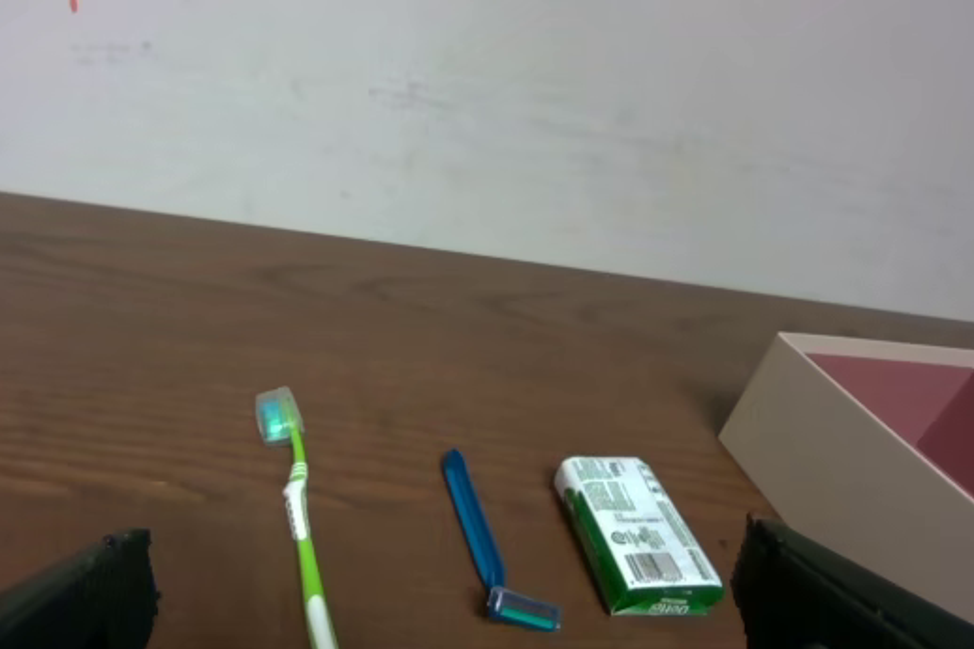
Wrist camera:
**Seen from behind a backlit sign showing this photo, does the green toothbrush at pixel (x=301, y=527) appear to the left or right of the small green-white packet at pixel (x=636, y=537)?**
Right

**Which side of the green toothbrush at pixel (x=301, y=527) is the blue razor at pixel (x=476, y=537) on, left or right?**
Right

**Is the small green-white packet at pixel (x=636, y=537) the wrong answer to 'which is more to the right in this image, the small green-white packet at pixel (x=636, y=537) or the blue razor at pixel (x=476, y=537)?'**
No

